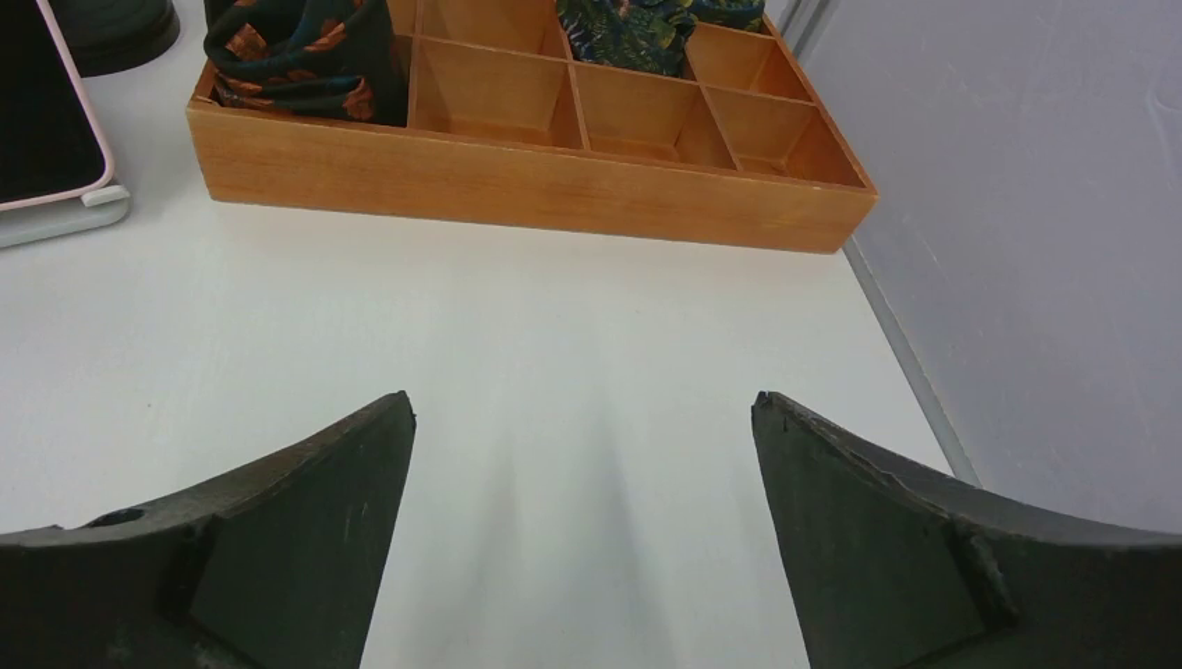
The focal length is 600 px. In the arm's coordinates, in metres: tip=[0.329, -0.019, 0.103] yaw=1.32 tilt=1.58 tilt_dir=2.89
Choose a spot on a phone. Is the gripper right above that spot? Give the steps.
Phone: at (55, 154)
Where the gripper would land: (517, 542)
Error right in the picture ≈ -0.196 m
Error up in the picture ≈ 0.119 m
Picture right, in the arm's axes = (cos(yaw), sin(yaw)) = (cos(1.32), sin(1.32)) = (0.248, 0.969)
Picture up, in the arm's axes = (-sin(yaw), cos(yaw)) = (-0.969, 0.248)
Move = error right * picture right + error up * picture up = -0.196 * (0.248, 0.969) + 0.119 * (-0.969, 0.248) = (-0.164, -0.160) m
Target = tip + move = (0.329, -0.019) + (-0.164, -0.160) = (0.165, -0.179) m
Distance to move = sqrt((-0.164)^2 + (-0.160)^2) = 0.229 m
Lined up (within 0.02 m)? 0.229 >= 0.02, so no
